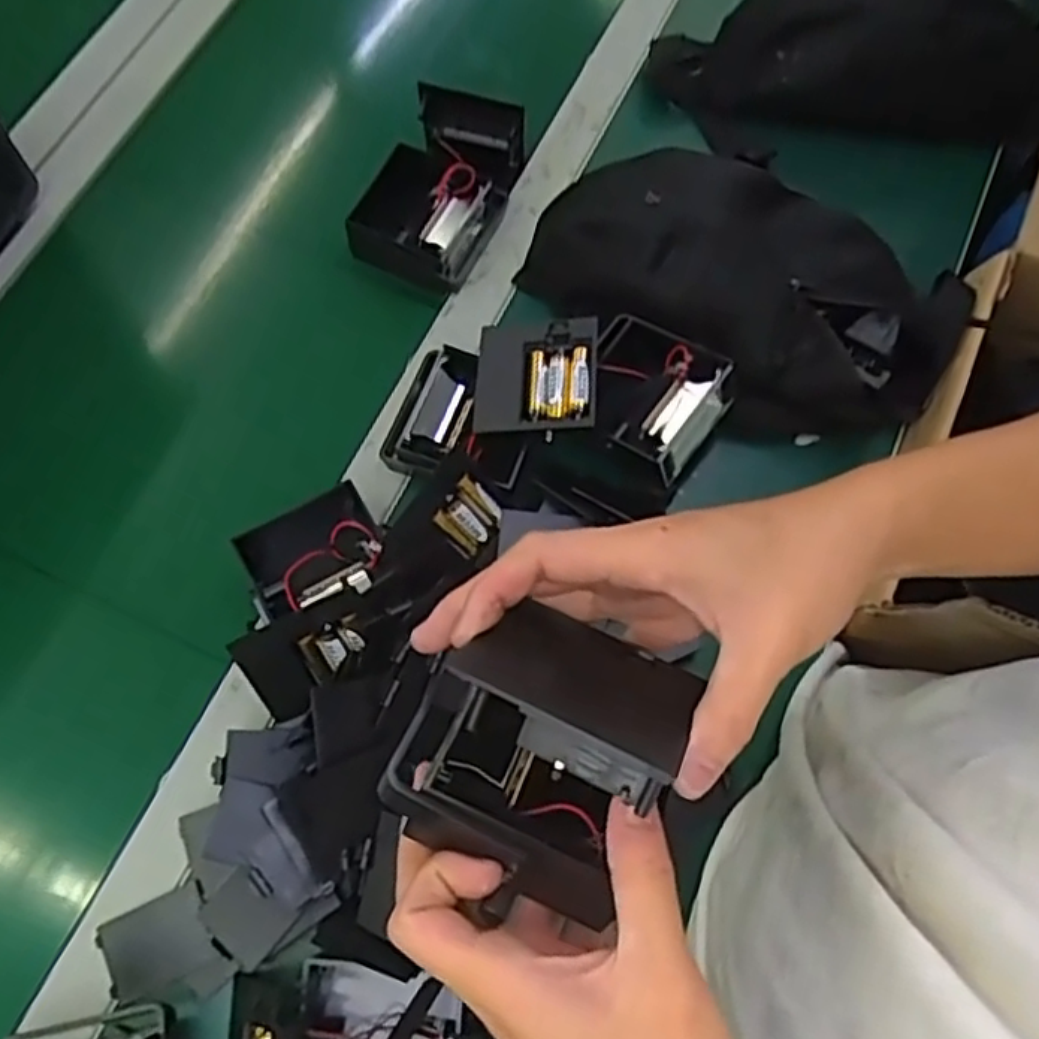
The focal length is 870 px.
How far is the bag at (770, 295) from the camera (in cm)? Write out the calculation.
Endpoints: (563, 191), (921, 411)
Physical size ≈ 29.1 cm
Apparent size = √((921 − 563)² + (411 − 191)²) = 420 px
Depth = focal length × physical size ÷ apparent size = 870 × 29.1 ÷ 420 = 60.3 cm
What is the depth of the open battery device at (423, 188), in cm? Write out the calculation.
Endpoints: (486, 96), (395, 277)
Physical size ≈ 15.0 cm
Apparent size = √((486 − 395)² + (277 − 96)²) = 203 px
Depth = focal length × physical size ÷ apparent size = 870 × 15.0 ÷ 203 = 64.3 cm
